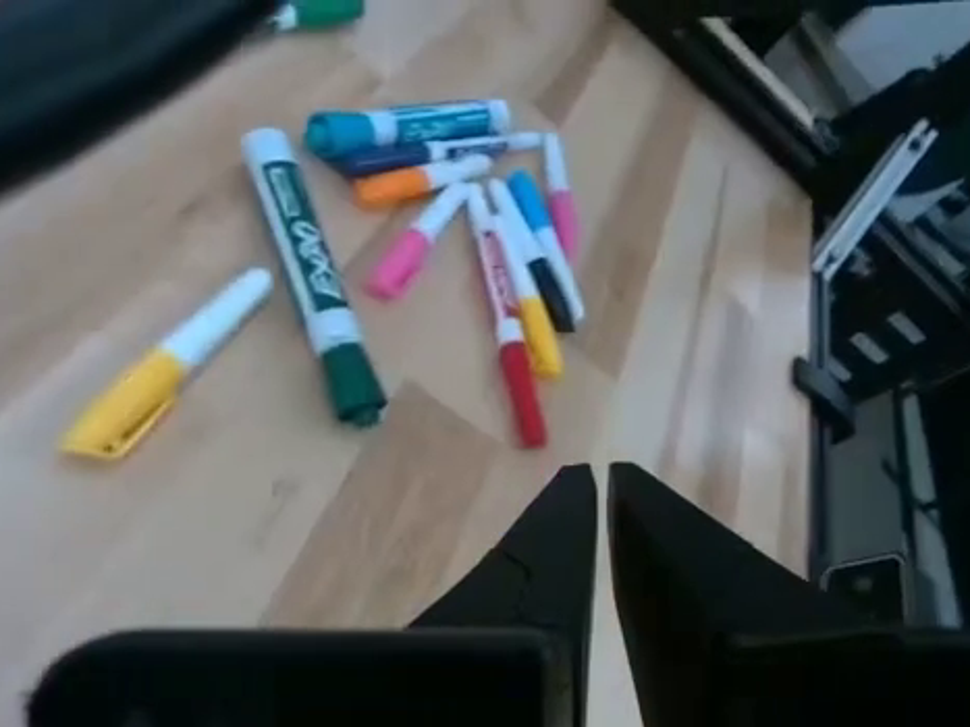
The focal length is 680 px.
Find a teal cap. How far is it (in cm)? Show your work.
Position in the image: (339, 133)
Edges: (306, 135), (374, 135)
Apparent size = 374 - 306 = 68 px
Real size: about 2.9 cm
Depth = focal length * real size / apparent size = 680 * 2.9 / 68 = 29.0 cm
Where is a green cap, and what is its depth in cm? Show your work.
Position in the image: (358, 395)
Edges: (337, 345), (368, 424)
Apparent size = sqrt((368 - 337)^2 + (424 - 345)^2) = 85 px
Real size: about 2.9 cm
Depth = focal length * real size / apparent size = 680 * 2.9 / 85 = 23.2 cm
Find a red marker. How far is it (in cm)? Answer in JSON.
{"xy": [520, 381], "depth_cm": 28.4}
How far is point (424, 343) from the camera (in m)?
0.275
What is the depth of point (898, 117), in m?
0.563
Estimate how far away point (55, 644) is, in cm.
16.3
